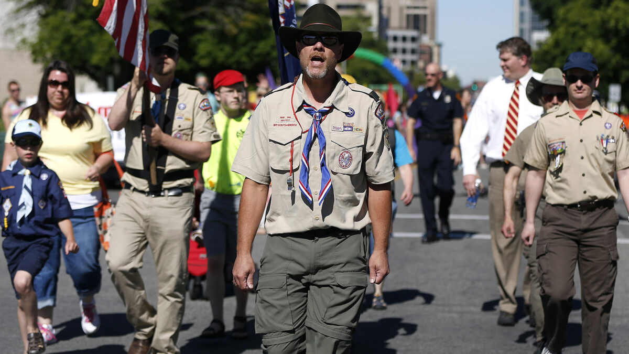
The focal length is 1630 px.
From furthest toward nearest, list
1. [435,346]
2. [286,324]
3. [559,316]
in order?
[435,346], [559,316], [286,324]

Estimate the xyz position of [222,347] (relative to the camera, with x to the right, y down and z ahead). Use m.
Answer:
(-0.72, 1.33, 12.72)

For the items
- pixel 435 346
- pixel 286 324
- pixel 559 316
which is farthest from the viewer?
pixel 435 346

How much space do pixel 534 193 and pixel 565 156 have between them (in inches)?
19.6

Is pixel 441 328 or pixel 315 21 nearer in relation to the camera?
pixel 315 21

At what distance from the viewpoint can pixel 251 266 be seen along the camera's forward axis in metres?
8.35

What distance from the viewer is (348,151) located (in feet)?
26.9

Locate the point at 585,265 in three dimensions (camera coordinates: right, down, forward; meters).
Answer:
(1.78, 0.58, 10.76)

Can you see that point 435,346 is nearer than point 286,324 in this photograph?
No

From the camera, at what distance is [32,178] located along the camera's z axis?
11.7 metres

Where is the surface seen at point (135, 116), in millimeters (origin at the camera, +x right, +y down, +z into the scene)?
(-1241, -422, 11336)

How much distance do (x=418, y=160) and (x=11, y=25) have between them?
2214 inches

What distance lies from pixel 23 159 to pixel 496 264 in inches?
185

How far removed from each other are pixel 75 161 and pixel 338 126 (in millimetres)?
5118

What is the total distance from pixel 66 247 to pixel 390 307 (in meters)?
4.90

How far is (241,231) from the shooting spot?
841 cm

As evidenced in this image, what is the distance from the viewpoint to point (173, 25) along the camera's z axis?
3019 inches

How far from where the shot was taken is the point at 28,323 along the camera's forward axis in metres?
11.4

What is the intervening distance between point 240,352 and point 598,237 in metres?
3.15

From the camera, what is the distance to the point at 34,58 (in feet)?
233

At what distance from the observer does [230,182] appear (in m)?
13.4

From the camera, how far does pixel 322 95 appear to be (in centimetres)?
843
